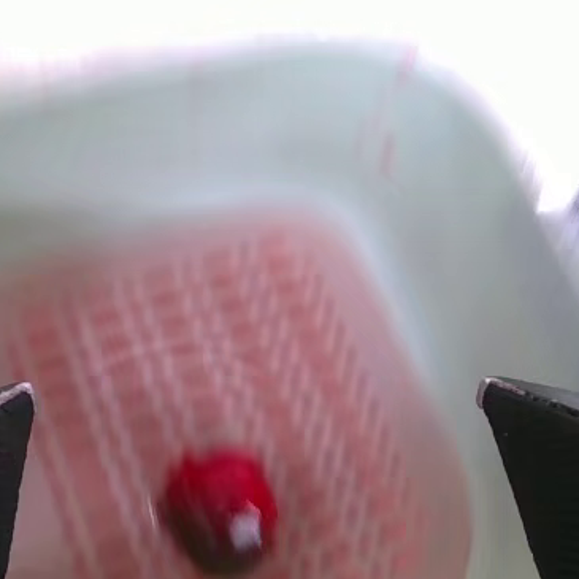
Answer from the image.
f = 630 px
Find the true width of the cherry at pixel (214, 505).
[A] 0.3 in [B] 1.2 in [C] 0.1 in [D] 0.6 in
B

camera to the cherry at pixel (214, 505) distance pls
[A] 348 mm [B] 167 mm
B

